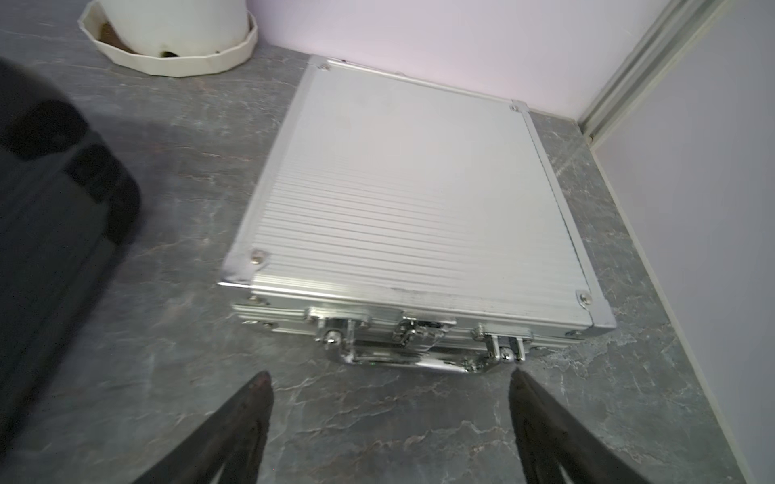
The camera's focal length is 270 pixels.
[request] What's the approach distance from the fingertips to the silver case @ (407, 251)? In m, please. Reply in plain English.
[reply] 0.069 m in the pointing direction.
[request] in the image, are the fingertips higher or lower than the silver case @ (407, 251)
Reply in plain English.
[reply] In the image, the fingertips appear lower than the silver case @ (407, 251).
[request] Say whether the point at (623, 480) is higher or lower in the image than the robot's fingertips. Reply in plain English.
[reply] The point at (623, 480) is lower in the image.
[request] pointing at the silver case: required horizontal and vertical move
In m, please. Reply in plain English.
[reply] Correction is 0.010 m to the right and 0.014 m up.
